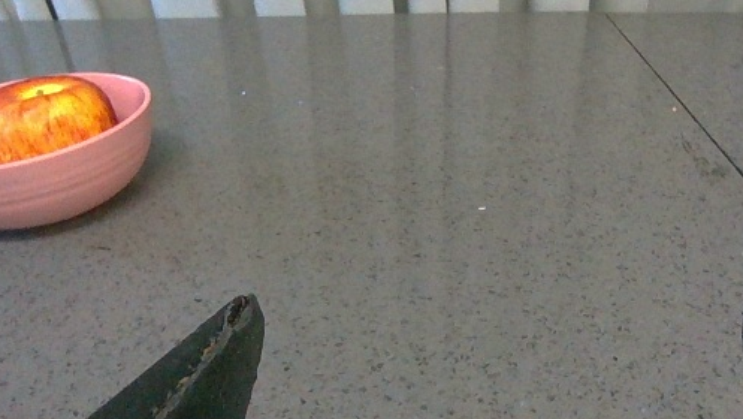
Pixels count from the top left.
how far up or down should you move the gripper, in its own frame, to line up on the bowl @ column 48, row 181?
You'd move 3.2 in down.
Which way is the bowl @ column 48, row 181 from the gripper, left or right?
Left!
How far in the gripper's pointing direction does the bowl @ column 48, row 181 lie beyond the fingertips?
6.9 in along the approach axis.
